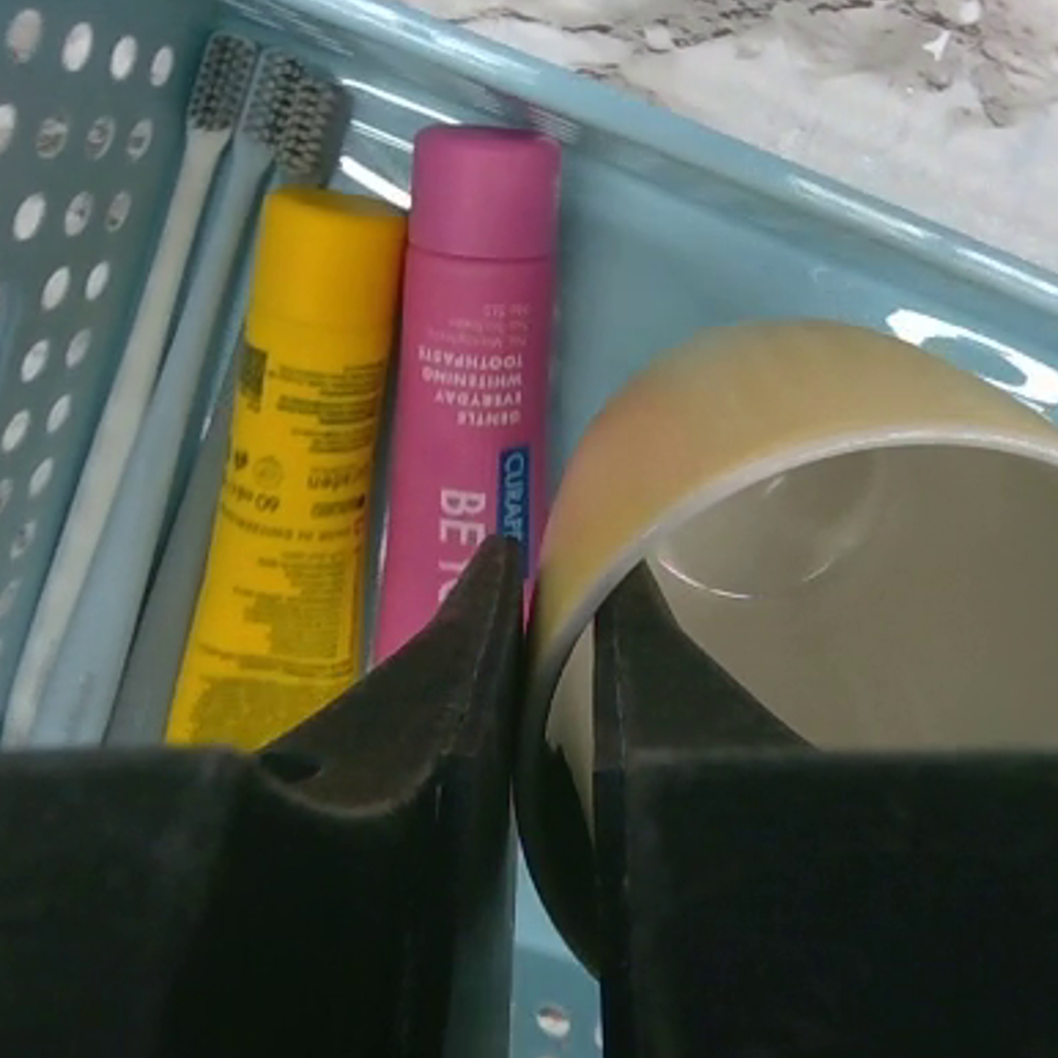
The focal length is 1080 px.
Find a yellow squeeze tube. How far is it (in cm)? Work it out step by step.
Pixel: (272, 648)
Endpoints: (229, 463), (369, 489)
Span in the image = √((369 - 229)² + (489 - 463)²) = 142 px
Real span ≈ 2.9 cm
Depth = focal length × real span / span in the image = 1080 × 2.9 / 142 = 22.1 cm
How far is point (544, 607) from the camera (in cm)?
11.9
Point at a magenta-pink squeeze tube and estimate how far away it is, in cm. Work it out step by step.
Pixel: (475, 330)
Endpoints: (399, 392), (544, 403)
Span in the image = √((544 - 399)² + (403 - 392)²) = 145 px
Real span ≈ 2.9 cm
Depth = focal length × real span / span in the image = 1080 × 2.9 / 145 = 21.6 cm
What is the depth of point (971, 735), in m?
0.16
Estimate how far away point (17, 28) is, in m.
0.15
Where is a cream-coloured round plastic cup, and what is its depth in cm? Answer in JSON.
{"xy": [914, 566], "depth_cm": 18.1}
